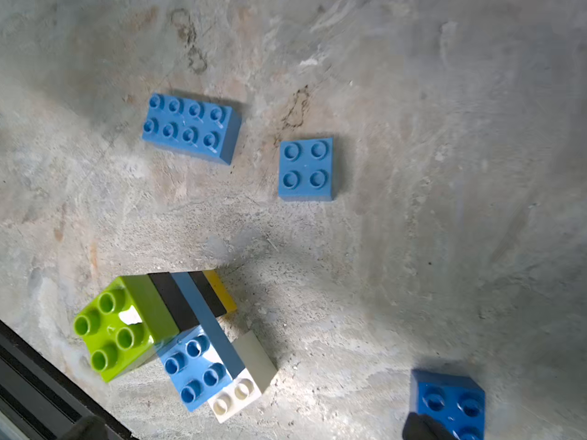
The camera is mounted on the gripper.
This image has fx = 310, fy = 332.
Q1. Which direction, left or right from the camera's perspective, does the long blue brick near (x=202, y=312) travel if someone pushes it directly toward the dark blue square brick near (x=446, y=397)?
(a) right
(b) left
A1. a

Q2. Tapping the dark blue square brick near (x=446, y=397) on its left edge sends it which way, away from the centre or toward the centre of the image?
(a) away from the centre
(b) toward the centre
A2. a

